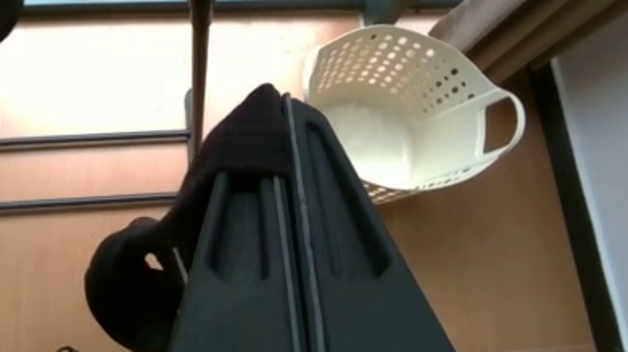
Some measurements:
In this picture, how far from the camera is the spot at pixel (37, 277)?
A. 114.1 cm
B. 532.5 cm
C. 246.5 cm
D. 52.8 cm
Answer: A
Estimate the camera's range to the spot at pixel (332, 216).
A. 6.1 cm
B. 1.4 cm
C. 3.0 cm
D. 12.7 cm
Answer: D
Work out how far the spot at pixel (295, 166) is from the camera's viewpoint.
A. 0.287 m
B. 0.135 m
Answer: B
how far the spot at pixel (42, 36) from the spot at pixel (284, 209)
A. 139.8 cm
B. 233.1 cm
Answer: A
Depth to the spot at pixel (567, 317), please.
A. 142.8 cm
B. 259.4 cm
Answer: A
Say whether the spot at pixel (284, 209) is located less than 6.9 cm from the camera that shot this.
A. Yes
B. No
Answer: B
